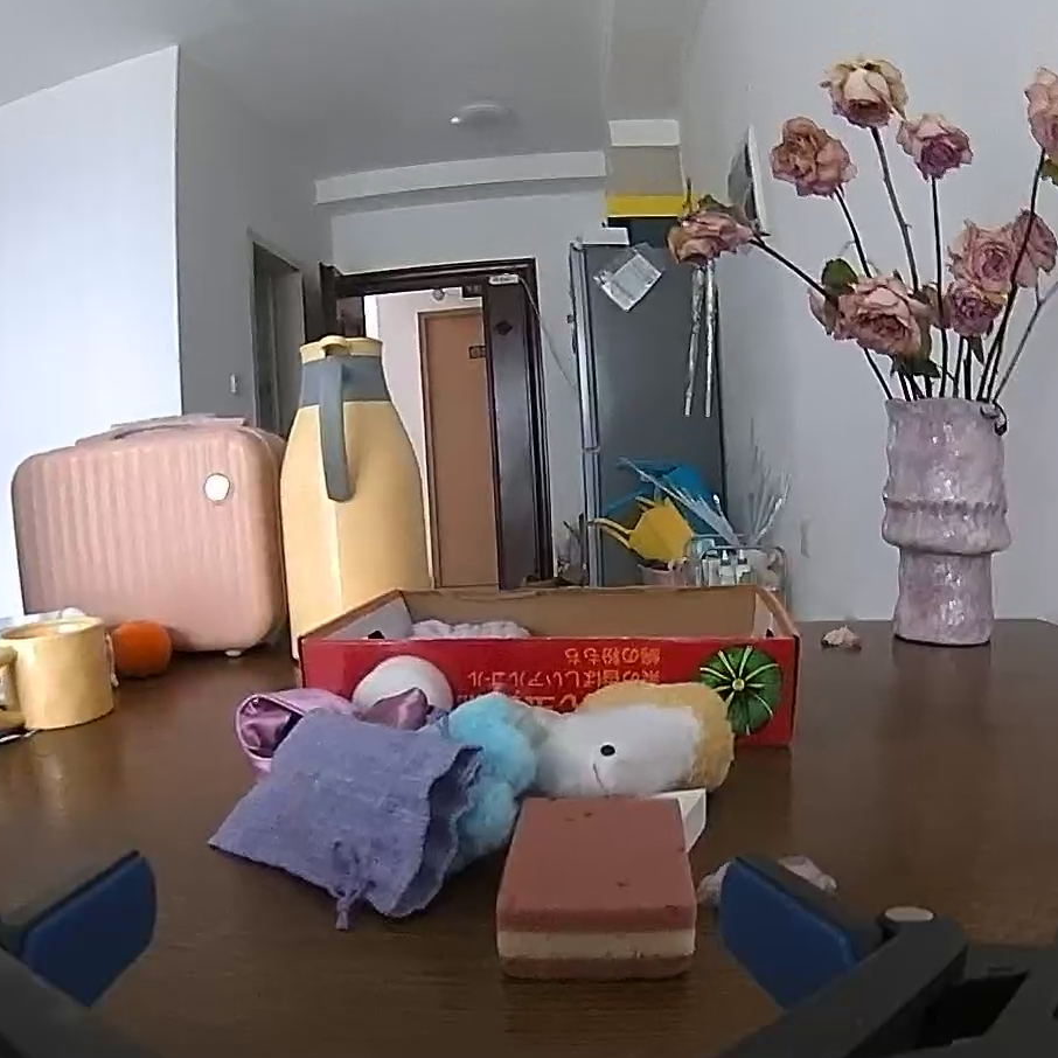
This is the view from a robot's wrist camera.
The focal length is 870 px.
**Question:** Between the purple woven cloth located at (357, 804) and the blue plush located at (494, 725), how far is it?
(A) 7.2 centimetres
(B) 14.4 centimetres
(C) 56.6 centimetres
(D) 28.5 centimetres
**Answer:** A

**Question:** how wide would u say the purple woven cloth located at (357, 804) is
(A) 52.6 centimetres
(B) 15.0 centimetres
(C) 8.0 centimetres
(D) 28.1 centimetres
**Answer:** C

